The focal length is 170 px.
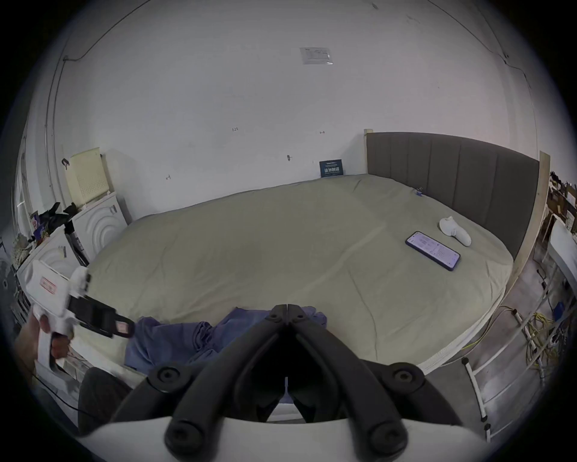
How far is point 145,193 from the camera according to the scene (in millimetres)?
1146

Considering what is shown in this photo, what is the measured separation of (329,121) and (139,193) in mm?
1705

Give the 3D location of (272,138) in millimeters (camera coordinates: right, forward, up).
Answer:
(-111, 1089, 653)

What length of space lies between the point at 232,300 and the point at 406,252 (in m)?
0.45

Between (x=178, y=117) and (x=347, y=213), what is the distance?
134.2 centimetres

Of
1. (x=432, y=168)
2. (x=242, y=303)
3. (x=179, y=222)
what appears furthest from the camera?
(x=179, y=222)

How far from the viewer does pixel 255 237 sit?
567mm

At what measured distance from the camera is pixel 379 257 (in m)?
0.39

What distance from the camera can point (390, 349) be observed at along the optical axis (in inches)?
7.88

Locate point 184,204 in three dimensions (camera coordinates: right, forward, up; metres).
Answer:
(-0.858, 1.238, 0.221)

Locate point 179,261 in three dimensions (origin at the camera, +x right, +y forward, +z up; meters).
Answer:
(-0.368, 0.499, -0.103)

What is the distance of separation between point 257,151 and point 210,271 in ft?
3.16

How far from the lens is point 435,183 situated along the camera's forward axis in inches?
20.58

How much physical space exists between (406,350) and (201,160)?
1.43 metres

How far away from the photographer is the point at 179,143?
1.02 meters

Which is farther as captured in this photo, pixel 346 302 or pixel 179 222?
pixel 179 222

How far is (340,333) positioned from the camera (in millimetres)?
250

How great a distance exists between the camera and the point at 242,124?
101.9 centimetres

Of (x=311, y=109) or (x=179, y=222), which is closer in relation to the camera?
(x=179, y=222)

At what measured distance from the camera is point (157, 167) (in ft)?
3.51

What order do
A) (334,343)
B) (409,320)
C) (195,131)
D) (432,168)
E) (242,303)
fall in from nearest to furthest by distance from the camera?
(334,343) < (409,320) < (242,303) < (432,168) < (195,131)

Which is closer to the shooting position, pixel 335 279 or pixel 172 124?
pixel 335 279

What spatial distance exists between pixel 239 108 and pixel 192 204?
2.708 ft
